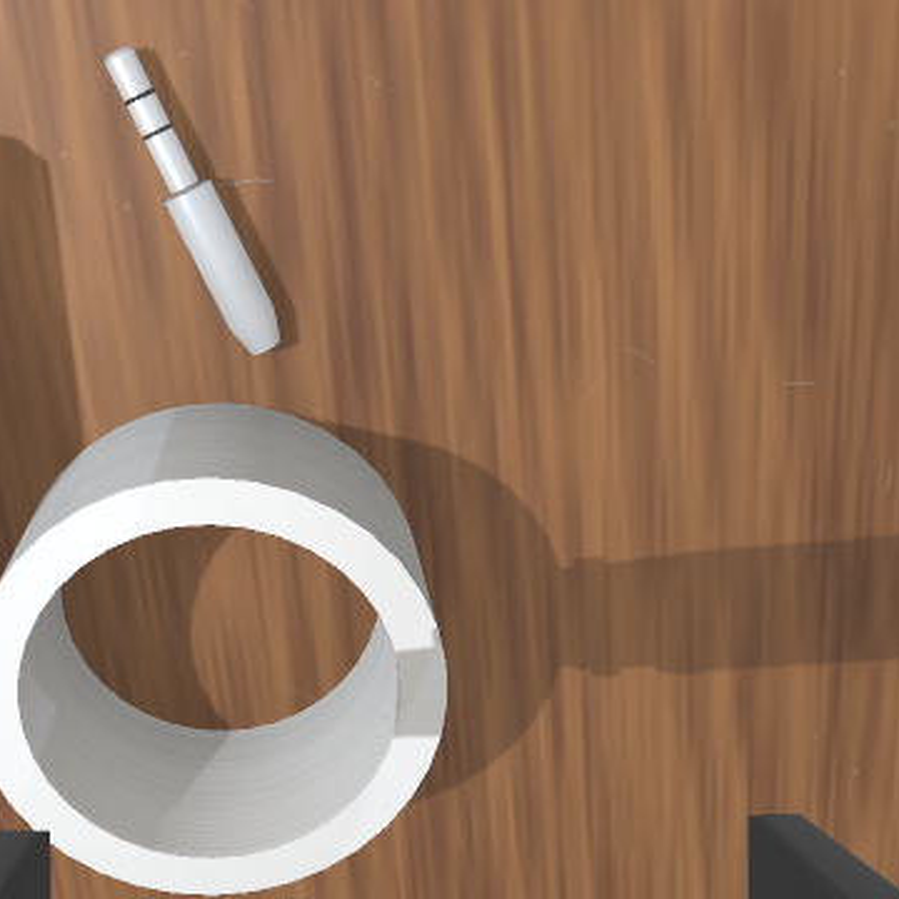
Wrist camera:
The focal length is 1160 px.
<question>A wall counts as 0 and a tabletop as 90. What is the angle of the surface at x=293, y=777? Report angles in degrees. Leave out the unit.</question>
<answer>0</answer>
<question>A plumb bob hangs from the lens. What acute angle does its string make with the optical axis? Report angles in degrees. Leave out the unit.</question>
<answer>21</answer>
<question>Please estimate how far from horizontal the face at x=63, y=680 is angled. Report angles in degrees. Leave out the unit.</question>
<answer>90</answer>
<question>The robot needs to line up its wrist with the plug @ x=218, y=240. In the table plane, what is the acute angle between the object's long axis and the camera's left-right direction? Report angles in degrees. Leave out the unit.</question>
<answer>67</answer>
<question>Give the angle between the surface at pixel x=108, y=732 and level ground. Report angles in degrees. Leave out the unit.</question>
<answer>90</answer>
